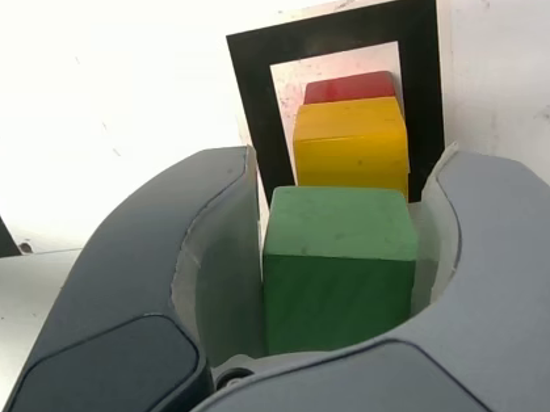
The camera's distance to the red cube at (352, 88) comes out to 0.239 m.
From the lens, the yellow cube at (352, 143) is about 0.183 m away.
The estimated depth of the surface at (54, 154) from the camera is 0.287 m.
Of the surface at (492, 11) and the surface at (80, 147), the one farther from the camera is the surface at (80, 147).
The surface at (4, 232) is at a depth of 0.320 m.
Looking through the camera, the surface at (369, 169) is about 0.188 m away.
